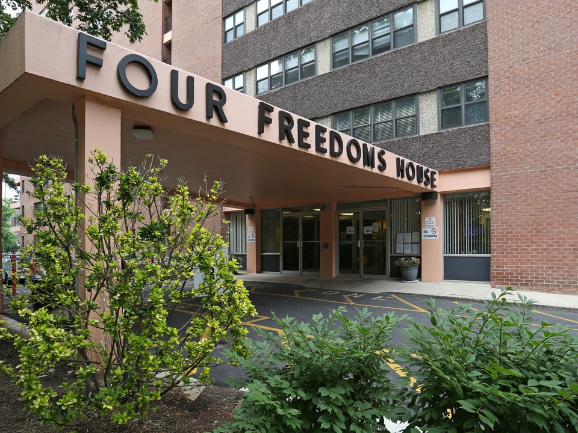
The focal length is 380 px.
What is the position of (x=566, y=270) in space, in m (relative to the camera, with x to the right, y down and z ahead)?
(7.32, 1.44, 10.10)

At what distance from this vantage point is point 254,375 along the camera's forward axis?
253 centimetres

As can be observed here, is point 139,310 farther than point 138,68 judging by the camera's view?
No

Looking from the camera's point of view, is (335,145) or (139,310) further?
(335,145)

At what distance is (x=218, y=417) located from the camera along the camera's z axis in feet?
11.0

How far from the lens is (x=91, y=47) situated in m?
4.19

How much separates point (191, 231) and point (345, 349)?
5.31 ft

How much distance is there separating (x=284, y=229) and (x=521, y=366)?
15162 mm

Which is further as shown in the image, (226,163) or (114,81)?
(226,163)

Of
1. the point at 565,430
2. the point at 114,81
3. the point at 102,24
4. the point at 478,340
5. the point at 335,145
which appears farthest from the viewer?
the point at 102,24

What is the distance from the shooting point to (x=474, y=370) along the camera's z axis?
1.96 metres

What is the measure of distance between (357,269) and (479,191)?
515 cm

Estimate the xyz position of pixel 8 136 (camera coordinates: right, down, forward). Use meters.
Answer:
(-4.85, -1.38, 6.54)

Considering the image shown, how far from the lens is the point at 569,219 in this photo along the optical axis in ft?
32.9

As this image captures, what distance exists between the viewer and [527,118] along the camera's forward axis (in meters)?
10.7

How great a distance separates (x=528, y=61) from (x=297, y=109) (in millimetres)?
8171

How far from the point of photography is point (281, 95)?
16.5 metres

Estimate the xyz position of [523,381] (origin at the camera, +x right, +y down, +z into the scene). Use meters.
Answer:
(1.23, 0.87, 2.01)

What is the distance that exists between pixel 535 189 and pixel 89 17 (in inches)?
490

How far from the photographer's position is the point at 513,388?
183cm

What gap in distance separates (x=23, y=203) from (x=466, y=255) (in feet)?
174

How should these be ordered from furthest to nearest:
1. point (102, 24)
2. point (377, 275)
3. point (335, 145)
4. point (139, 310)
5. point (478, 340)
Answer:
point (377, 275) > point (102, 24) > point (335, 145) > point (139, 310) > point (478, 340)

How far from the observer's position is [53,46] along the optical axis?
12.8 ft
